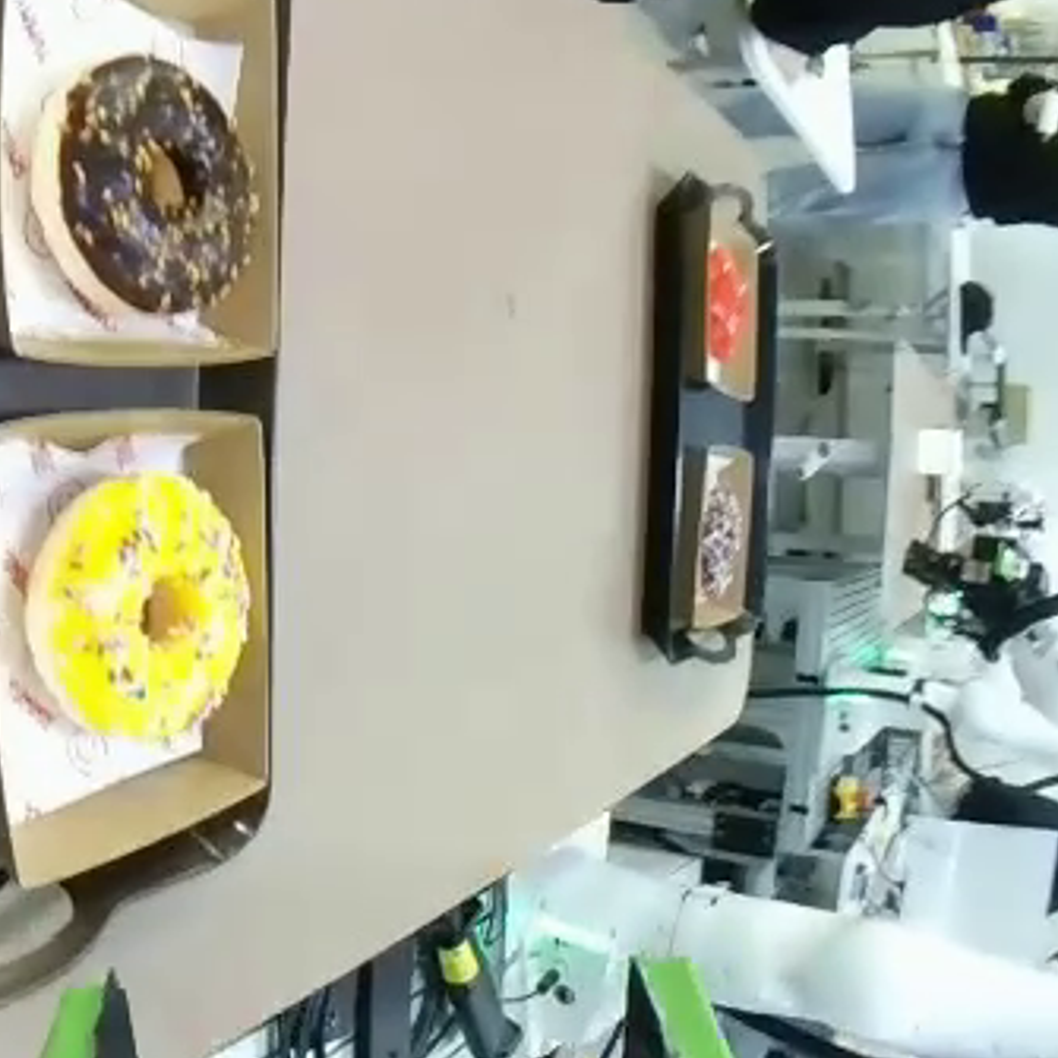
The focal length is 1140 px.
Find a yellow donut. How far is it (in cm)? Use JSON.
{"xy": [137, 585], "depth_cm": 36.8}
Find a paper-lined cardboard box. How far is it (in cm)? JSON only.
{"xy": [45, 847], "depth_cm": 36.4}
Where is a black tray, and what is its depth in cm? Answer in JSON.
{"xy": [677, 222], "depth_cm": 81.8}
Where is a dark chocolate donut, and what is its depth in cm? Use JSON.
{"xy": [165, 254], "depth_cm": 35.7}
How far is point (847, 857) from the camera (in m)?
2.62
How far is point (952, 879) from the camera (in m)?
2.50
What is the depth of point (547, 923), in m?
1.09
